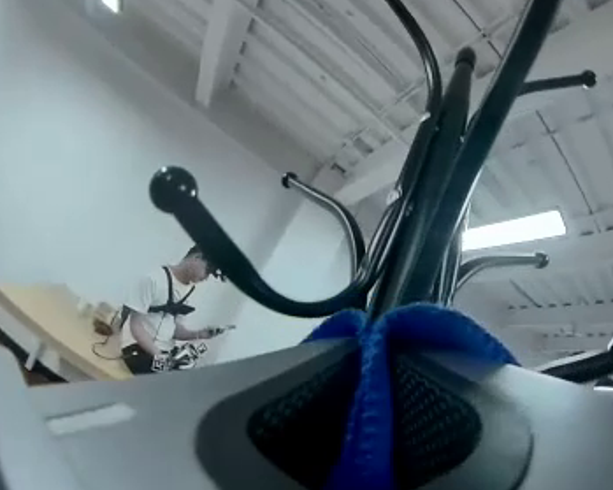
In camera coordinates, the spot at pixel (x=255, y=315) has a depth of 7.4 ft.
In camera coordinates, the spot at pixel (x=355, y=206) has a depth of 9.4 ft.
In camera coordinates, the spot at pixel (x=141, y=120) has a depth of 7.1 ft.
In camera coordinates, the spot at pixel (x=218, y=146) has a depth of 7.9 ft.
